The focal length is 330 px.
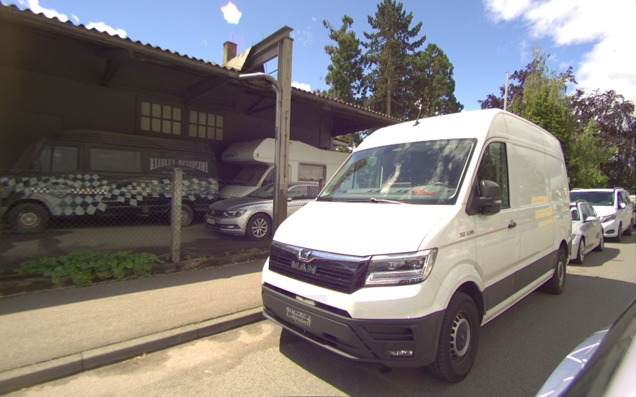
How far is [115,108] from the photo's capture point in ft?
34.4

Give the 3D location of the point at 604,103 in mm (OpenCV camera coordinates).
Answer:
(32447, -9774, 36710)

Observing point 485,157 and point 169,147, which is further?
point 169,147

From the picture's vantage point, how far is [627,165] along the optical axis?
35.2 metres

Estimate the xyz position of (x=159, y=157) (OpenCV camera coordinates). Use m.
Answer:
(-4.26, -1.00, 9.09)

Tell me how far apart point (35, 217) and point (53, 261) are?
3.41 metres

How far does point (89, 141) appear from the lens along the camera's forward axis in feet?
26.3

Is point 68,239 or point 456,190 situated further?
point 68,239

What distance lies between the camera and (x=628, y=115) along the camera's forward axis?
3693cm

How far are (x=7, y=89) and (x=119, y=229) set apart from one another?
4.81m

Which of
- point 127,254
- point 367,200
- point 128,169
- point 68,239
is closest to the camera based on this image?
point 367,200

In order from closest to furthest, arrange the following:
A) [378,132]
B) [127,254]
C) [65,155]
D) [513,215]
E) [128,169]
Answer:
[513,215] → [378,132] → [127,254] → [65,155] → [128,169]

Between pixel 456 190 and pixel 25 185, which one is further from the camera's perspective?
pixel 25 185

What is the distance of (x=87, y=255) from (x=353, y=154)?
491cm

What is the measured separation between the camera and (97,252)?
5.74 metres

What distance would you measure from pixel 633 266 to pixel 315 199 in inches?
306

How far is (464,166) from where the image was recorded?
3075mm

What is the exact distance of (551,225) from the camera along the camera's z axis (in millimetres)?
4499

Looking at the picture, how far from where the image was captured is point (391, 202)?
119 inches

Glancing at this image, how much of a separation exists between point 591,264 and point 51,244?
11.2m

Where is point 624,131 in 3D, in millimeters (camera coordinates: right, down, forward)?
(34079, -6678, 36086)

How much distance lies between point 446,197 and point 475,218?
1.14 ft

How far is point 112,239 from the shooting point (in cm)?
716
